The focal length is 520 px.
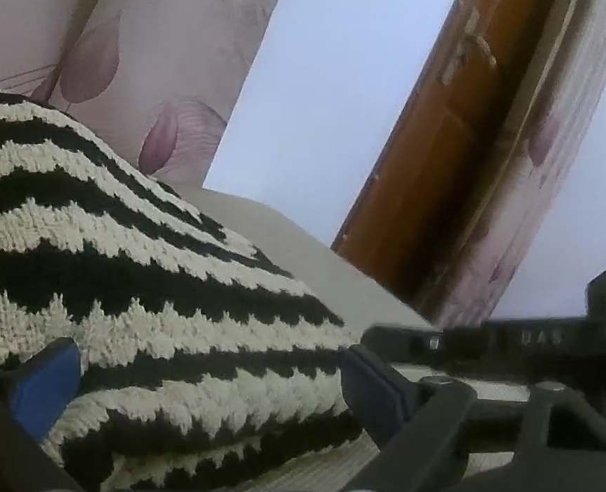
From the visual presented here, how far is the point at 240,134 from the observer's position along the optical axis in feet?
2.184

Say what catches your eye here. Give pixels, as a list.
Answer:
- folded striped knit (107,286)

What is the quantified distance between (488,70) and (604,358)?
3.230ft

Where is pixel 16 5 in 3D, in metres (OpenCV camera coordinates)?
(-0.240, -0.209, 0.364)

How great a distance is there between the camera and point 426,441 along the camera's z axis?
81 millimetres

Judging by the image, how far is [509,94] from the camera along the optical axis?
1.221 meters

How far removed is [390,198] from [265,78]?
0.488m

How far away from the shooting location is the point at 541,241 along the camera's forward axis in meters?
1.506

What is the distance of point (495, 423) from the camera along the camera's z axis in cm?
9.0

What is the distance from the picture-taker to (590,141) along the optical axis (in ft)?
4.595

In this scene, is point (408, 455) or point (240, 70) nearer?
point (408, 455)

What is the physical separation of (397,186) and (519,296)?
75.8 cm

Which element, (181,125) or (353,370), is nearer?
(353,370)

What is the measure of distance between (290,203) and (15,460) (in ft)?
2.527

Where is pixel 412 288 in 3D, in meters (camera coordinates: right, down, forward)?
(0.286, 0.111, 1.325)

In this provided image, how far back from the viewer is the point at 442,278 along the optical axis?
128.6cm

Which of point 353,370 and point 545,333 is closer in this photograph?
point 353,370

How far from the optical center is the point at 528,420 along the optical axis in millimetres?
85
